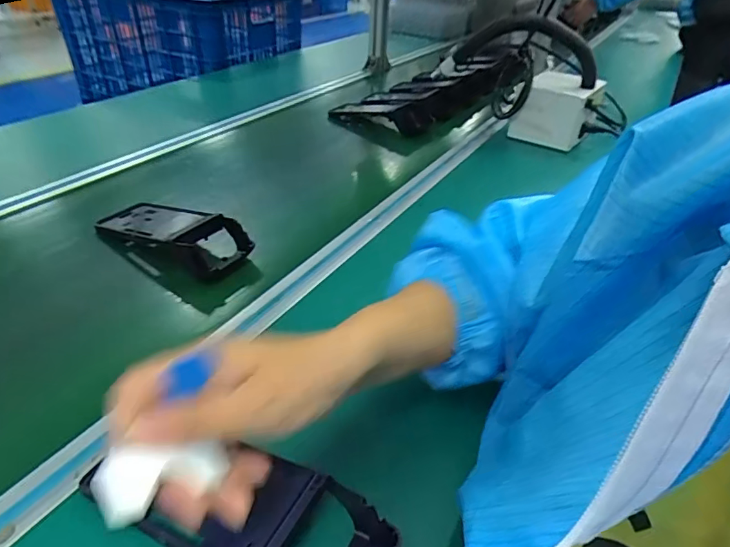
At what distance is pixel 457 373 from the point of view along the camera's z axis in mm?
368

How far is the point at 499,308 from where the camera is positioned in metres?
0.339

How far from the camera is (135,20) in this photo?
129.2 cm

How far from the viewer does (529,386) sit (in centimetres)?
30.9

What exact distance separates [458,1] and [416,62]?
30.8 cm

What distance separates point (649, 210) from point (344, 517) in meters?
0.272

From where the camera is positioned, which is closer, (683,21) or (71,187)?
(71,187)

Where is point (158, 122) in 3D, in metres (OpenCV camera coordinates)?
(-0.475, -0.349, 1.113)

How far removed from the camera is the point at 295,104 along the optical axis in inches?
41.02

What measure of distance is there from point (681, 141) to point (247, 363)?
225 mm

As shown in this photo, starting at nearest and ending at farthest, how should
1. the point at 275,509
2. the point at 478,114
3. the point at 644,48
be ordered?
the point at 275,509, the point at 478,114, the point at 644,48

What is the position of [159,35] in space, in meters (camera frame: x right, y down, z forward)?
(-0.556, -0.645, 1.307)

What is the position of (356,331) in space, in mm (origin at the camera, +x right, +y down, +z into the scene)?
(-5, 35, 291)

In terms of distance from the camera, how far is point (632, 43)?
5.210 feet

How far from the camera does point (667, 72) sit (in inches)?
56.76

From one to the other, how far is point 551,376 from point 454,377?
0.092m

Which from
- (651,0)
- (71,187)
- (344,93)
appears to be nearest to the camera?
(71,187)

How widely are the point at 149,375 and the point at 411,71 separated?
1312 millimetres

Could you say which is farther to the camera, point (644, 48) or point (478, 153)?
point (644, 48)

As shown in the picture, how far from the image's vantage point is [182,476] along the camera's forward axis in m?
0.221

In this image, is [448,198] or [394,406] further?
[448,198]

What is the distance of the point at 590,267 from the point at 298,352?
155 mm

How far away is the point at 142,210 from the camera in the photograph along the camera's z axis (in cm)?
66.0
